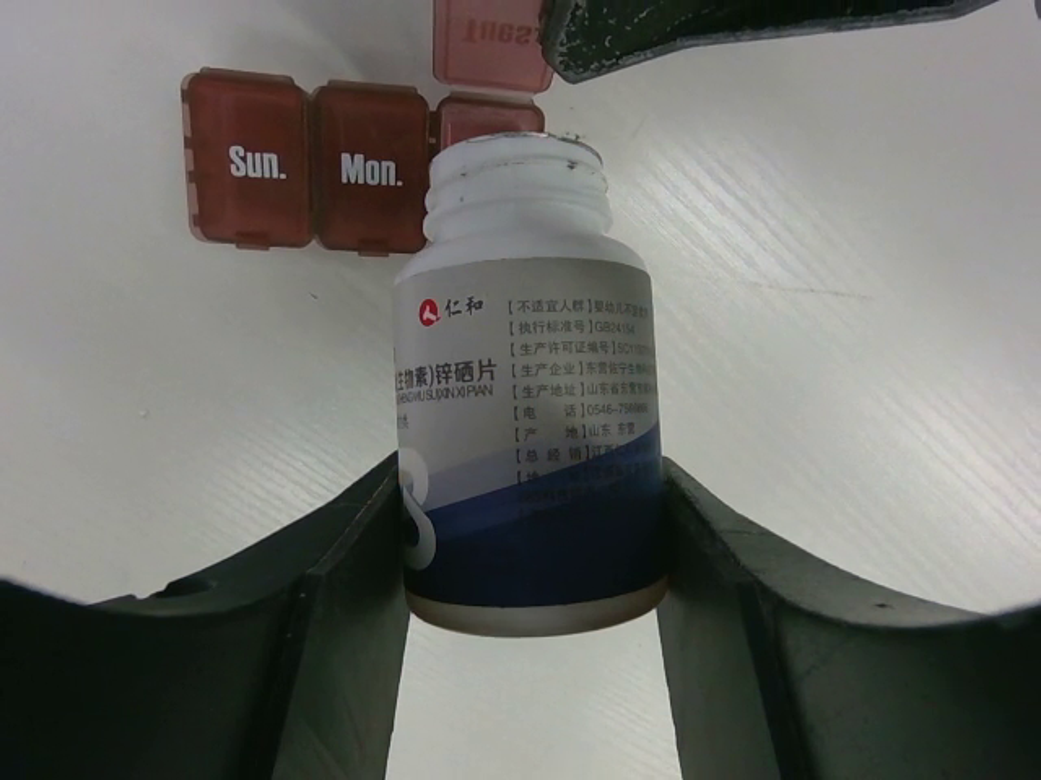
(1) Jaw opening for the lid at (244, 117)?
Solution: 2.8 centimeters
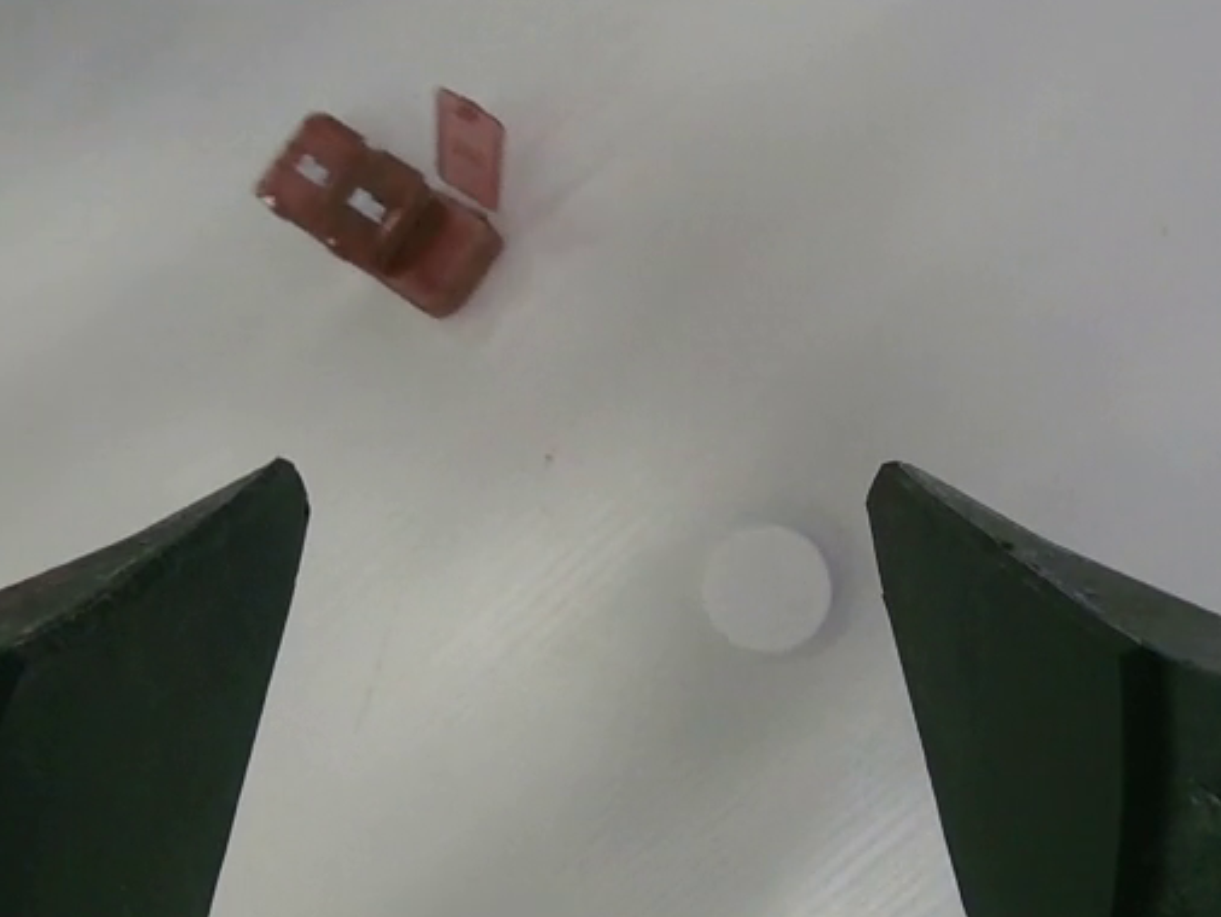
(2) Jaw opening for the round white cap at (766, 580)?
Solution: 4.0 centimeters
